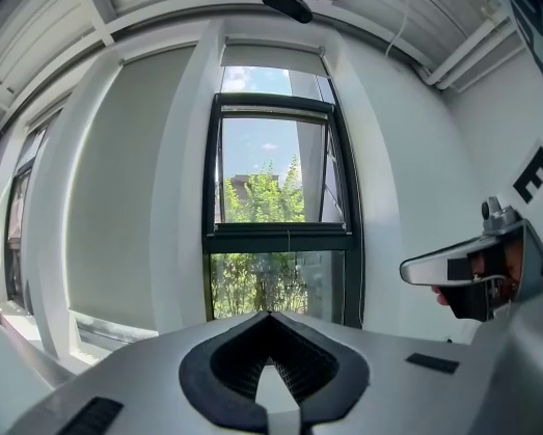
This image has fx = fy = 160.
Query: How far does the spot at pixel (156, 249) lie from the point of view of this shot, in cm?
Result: 37.2 cm
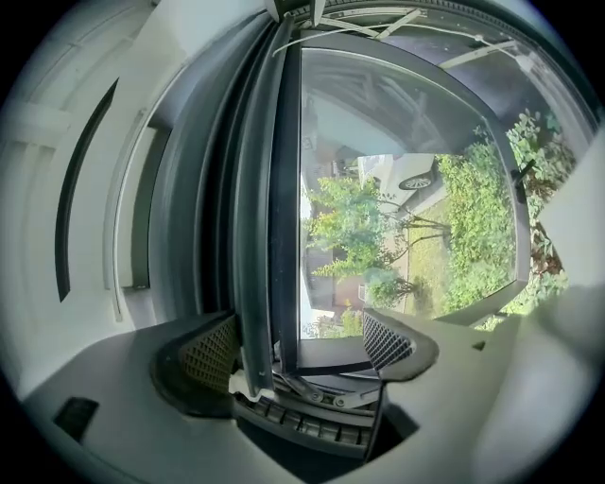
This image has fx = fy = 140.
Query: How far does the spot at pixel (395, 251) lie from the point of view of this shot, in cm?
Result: 14.6 cm
